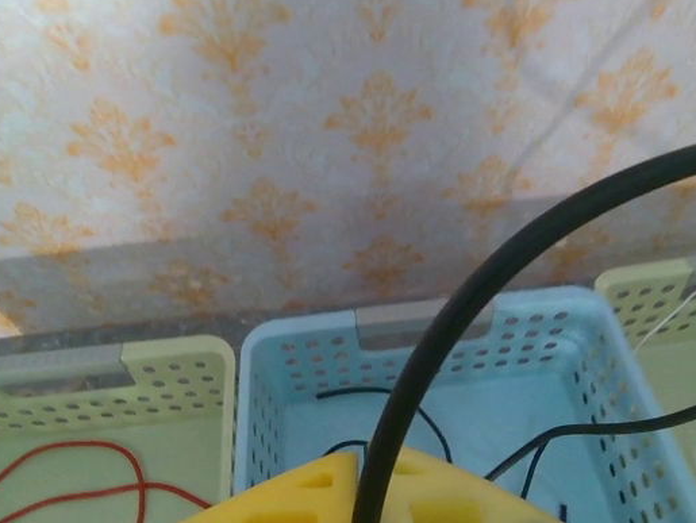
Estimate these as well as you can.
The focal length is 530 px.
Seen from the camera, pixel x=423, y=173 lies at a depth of 330mm.
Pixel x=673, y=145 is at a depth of 328mm.
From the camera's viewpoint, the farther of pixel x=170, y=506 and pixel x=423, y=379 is pixel x=170, y=506.
